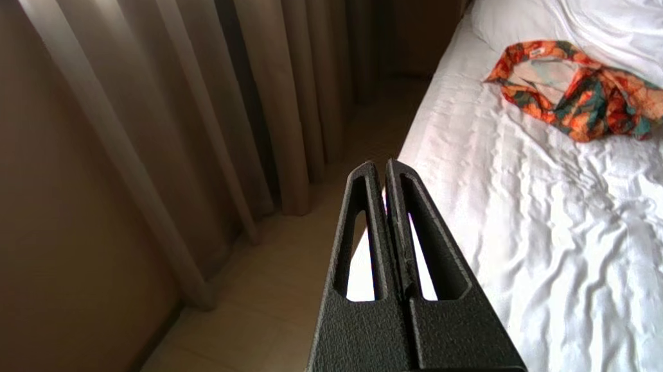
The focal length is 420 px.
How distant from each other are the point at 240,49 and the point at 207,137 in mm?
250

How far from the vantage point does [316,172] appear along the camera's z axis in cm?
176.8

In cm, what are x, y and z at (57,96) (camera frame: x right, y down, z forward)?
(-56.4, -18.4, 86.8)

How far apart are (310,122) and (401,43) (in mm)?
951

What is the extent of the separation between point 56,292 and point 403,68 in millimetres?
1883

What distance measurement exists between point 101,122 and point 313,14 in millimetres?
832

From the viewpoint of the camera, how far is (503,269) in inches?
29.81

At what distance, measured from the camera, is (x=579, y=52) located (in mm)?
1070

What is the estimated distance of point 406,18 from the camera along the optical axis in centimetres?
208.4

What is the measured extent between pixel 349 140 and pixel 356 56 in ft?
1.301

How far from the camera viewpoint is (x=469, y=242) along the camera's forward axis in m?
0.809

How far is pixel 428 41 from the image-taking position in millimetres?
2106

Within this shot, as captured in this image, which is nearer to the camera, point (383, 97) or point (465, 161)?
point (465, 161)

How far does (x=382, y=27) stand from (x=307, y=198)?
1045 millimetres

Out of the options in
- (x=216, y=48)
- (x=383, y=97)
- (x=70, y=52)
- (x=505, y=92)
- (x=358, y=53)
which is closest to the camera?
(x=70, y=52)

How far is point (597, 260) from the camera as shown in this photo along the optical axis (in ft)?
2.461

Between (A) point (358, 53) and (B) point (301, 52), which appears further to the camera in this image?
(A) point (358, 53)

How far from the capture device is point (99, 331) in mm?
1118

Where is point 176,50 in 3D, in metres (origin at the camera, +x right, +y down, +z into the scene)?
(-0.310, -0.273, 0.846)

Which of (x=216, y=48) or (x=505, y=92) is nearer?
(x=216, y=48)

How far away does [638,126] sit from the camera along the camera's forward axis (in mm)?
954

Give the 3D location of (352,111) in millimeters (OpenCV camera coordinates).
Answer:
(108, -384, 2142)

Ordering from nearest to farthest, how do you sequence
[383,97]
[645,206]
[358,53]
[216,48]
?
[645,206], [216,48], [358,53], [383,97]
